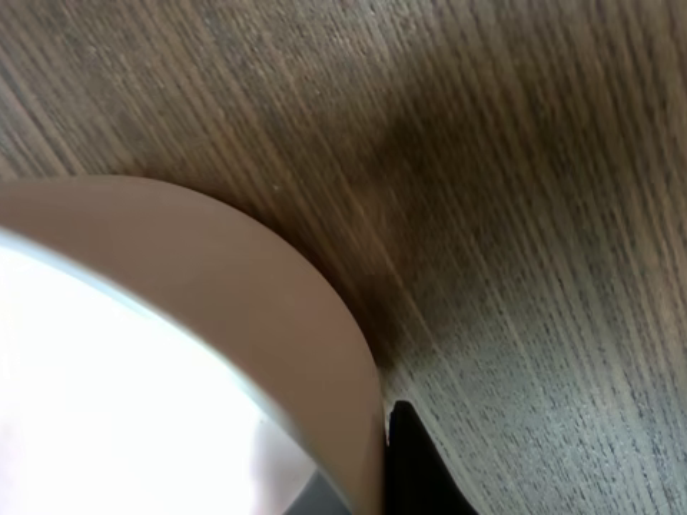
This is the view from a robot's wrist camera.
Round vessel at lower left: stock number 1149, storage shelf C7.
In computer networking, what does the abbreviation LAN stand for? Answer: Local area network
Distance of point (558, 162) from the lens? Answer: 7.9 centimetres.
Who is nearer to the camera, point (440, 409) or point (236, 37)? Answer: Point (236, 37).
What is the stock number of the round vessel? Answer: The stock number of the round vessel is 1149.
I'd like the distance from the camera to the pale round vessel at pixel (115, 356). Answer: 11.2 centimetres.
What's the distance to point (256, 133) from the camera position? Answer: 9.0 centimetres.
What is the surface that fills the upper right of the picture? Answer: A brown wood-grain surface
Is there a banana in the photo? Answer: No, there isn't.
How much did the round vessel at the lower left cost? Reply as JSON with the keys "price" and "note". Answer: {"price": null, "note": "The price can't be told from the photo."}
